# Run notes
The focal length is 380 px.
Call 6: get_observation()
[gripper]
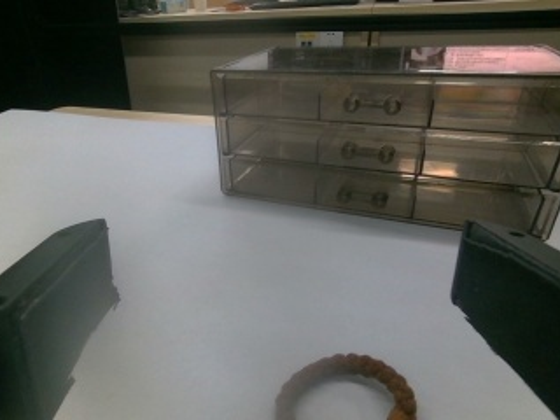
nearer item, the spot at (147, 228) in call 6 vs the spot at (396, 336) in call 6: spot at (396, 336) in call 6
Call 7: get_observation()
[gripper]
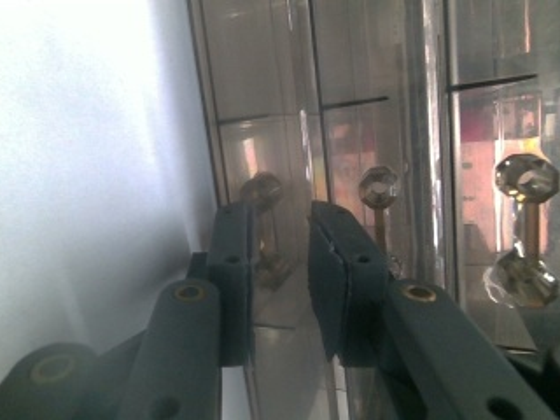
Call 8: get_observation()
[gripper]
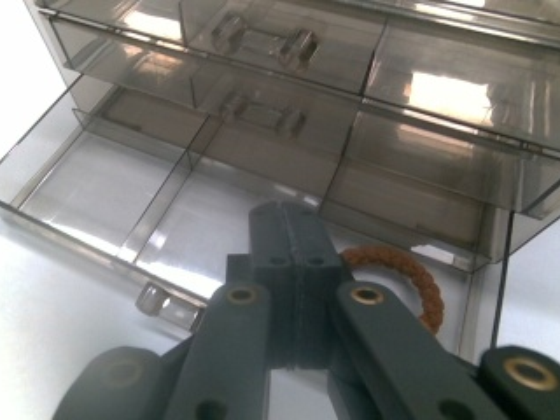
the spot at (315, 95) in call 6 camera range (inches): 10.2
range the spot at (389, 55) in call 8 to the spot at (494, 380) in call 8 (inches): 3.8
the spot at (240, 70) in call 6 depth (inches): 10.6
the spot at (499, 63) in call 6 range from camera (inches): 10.0
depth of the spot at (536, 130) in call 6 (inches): 9.2
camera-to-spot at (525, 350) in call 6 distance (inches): 3.0
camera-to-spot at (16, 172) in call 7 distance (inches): 2.5
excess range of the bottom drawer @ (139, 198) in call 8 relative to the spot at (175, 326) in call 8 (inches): 1.2
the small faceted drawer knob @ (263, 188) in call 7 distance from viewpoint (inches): 4.7
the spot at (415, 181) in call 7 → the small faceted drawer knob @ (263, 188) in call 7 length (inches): 1.7
